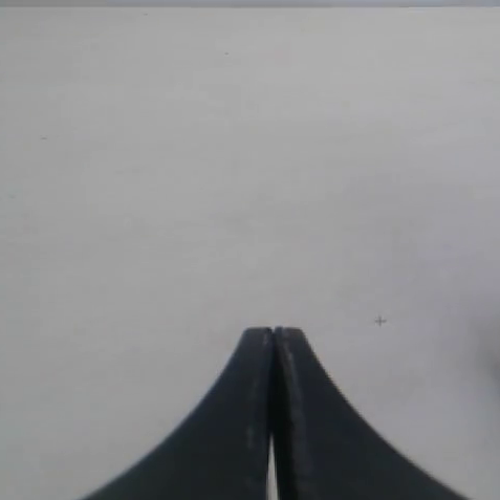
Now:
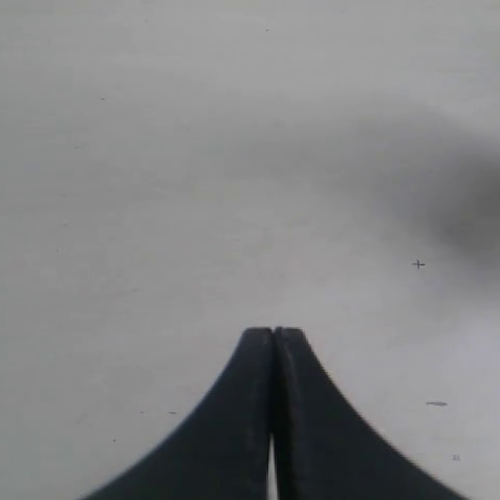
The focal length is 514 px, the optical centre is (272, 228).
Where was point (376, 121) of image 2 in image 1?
[340, 158]
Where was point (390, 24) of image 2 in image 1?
[358, 48]
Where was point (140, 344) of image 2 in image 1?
[73, 430]
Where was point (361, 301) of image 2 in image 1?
hidden
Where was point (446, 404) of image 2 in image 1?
hidden
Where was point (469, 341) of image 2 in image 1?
[427, 410]
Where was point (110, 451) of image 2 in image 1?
out of view
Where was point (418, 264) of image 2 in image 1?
[379, 321]
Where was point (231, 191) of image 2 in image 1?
[181, 243]
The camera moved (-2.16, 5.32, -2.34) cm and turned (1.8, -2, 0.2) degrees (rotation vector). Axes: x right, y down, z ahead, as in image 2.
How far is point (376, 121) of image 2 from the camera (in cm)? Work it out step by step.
Match in image 1: (340, 158)
Lens distortion: small
Without the rotation = (340, 158) rotated by (-1.8, 2, -0.2) degrees = (358, 174)
Parallax in y = 174 - 121 = 53 px
Pixels from centre = 174 - 228 = -54 px
Depth = (focal length * move down - pixels from centre * move ahead) / parallax = (514 * 5.32 - (-54) * (-2.34)) / 53 = (2734.48 - 126.36) / 53 = 2608.12 / 53 = 49.2 cm
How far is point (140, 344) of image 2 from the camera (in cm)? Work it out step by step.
Match in image 1: (73, 430)
Lens distortion: small
Without the rotation = (73, 430) rotated by (-1.8, 2, -0.2) degrees = (92, 447)
Parallax in y = 447 - 344 = 103 px
Pixels from centre = 447 - 228 = 219 px
Depth = (focal length * move down - pixels from centre * move ahead) / parallax = (514 * 5.32 - 219 * (-2.34)) / 103 = (2734.48 - (-512.46)) / 103 = 3246.94 / 103 = 31.5 cm
